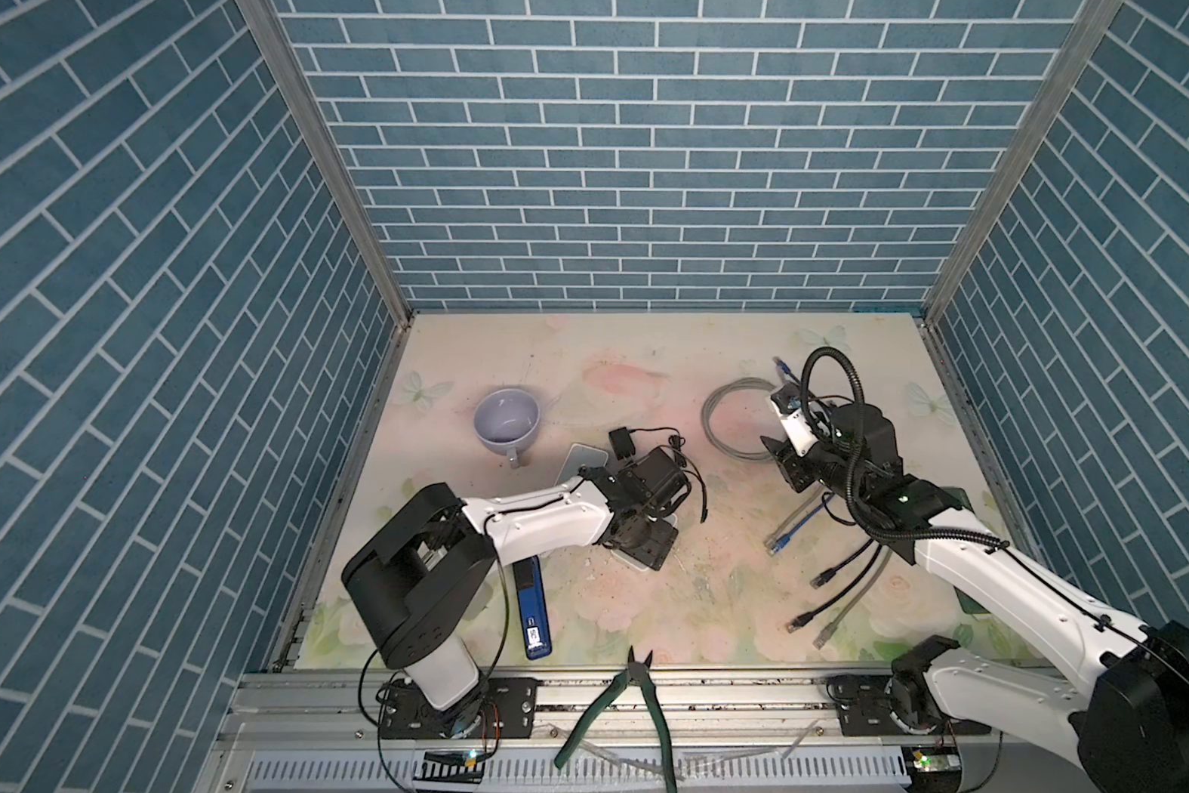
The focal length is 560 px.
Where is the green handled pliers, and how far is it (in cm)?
(636, 670), 78.0 cm
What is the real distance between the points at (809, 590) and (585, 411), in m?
0.50
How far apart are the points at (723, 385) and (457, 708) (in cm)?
69.1
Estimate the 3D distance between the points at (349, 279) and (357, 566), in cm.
75.4
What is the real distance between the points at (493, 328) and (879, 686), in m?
0.96
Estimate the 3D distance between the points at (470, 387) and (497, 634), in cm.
46.8
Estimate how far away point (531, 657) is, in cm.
79.2
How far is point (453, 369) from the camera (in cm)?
113.6
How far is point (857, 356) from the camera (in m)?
1.18
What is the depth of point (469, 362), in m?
1.15
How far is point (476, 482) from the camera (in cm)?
96.6
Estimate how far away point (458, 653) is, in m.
0.58
